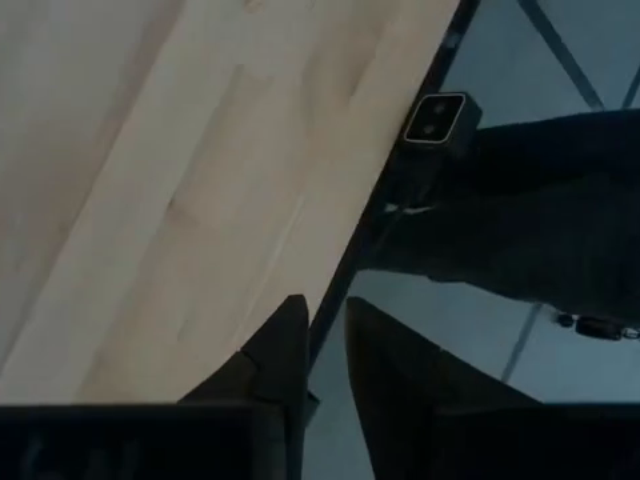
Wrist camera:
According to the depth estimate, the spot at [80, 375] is 267 mm from the camera.
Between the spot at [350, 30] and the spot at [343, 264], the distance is 184 mm.
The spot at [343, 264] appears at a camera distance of 368 mm.
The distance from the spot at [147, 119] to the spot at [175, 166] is 33 mm.
